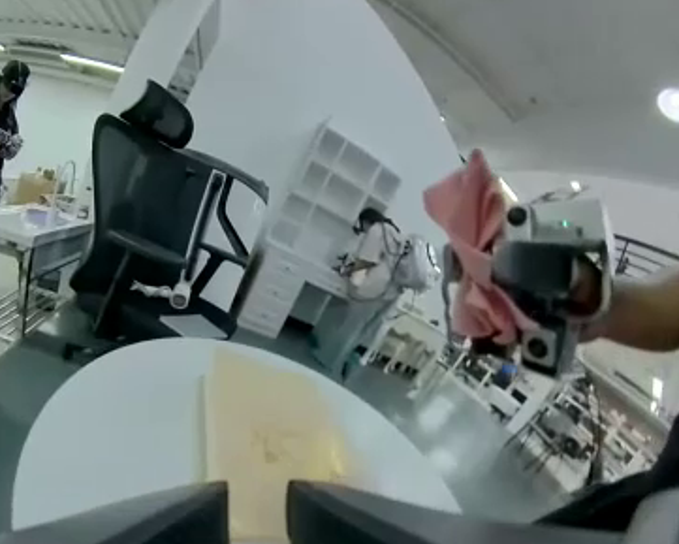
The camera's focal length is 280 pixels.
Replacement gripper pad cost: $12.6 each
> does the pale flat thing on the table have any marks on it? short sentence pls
Yes, there are some faint brownish marks near its middle.
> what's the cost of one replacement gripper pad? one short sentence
One replacement gripper pad costs $12.6.
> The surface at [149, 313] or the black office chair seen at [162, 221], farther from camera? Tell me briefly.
The black office chair seen at [162, 221] is further.
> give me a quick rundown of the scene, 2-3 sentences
A wide-angle, tilted view of a bright indoor workspace, with a round white table in front that has a pale yellowish flat item on it. On the right an arm reaches in with a handheld device that has a pink cloth at it. A mesh office chair, white shelving and a couple of people are in the background.
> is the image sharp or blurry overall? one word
Blurry
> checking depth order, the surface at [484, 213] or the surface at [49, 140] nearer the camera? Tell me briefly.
Pretty sure it's the surface at [484, 213].
